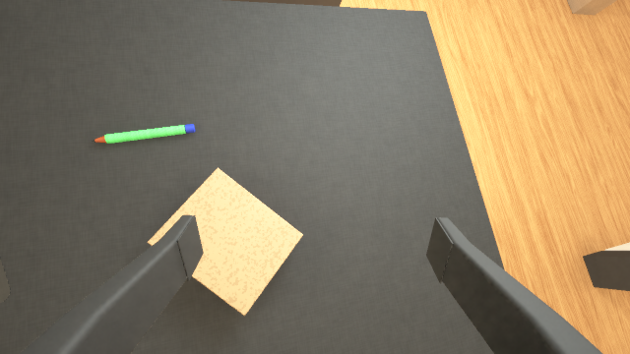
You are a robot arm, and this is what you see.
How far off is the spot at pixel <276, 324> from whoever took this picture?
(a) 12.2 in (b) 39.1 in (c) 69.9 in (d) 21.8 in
(a)
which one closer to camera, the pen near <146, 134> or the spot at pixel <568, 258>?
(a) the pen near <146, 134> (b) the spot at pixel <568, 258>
(a)
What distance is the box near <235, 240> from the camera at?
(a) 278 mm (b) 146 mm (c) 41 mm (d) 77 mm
(a)
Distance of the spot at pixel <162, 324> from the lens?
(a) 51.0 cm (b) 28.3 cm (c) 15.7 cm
(b)
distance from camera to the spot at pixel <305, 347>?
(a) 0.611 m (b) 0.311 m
(b)
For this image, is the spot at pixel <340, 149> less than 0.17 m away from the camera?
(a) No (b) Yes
(a)
